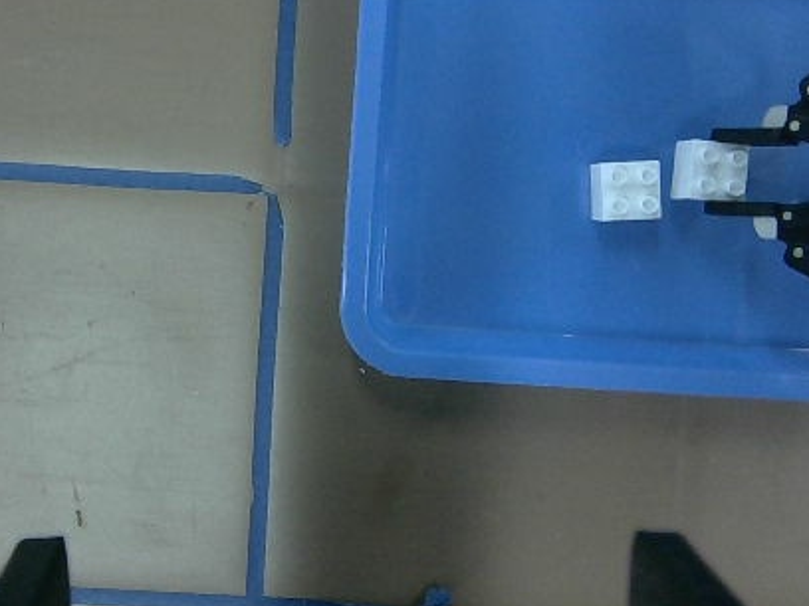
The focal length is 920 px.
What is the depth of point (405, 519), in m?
0.525
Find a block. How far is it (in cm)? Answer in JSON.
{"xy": [623, 187], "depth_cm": 49.8}
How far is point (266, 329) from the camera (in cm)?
52.4
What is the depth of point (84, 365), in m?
0.525
